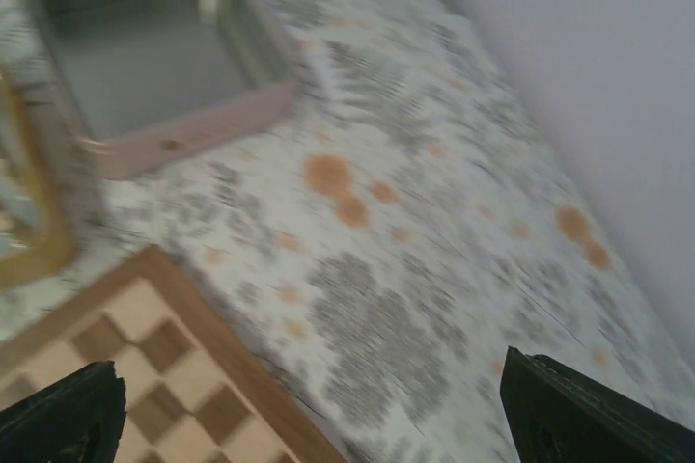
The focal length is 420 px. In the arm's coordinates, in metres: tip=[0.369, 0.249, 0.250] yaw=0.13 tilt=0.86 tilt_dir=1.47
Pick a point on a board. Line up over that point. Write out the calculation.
Board: pixel (213, 414)
Where the gripper would land: (246, 395)
Error right in the image ≈ -0.021 m
Error up in the image ≈ -0.011 m
Image right, in the arm's axes = (cos(yaw), sin(yaw)) = (cos(0.13), sin(0.13)) = (0.992, 0.130)
Image up, in the arm's axes = (-sin(yaw), cos(yaw)) = (-0.130, 0.992)
Move = error right · image right + error up · image up = -0.021 · (0.992, 0.130) + (-0.011) · (-0.130, 0.992) = (-0.019, -0.014) m
Target = tip + move = (0.369, 0.249) + (-0.019, -0.014) = (0.350, 0.235) m
Distance to move = √((-0.019)² + (-0.014)²) = 0.024 m
Already lined up (within 0.02 m)? 0.024 ≥ 0.02, so no
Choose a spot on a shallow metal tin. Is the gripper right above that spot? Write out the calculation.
Shallow metal tin: pixel (174, 68)
Where the gripper would land: (246, 395)
Error right in the image ≈ -0.086 m
Error up in the image ≈ 0.292 m
Image right, in the arm's axes = (cos(yaw), sin(yaw)) = (cos(0.13), sin(0.13)) = (0.992, 0.130)
Image up, in the arm's axes = (-sin(yaw), cos(yaw)) = (-0.130, 0.992)
Move = error right · image right + error up · image up = -0.086 · (0.992, 0.130) + 0.292 · (-0.130, 0.992) = (-0.123, 0.278) m
Target = tip + move = (0.369, 0.249) + (-0.123, 0.278) = (0.246, 0.527) m
Distance to move = √((-0.123)² + 0.278²) = 0.304 m
Lined up (within 0.02 m)? 0.304 ≥ 0.02, so no
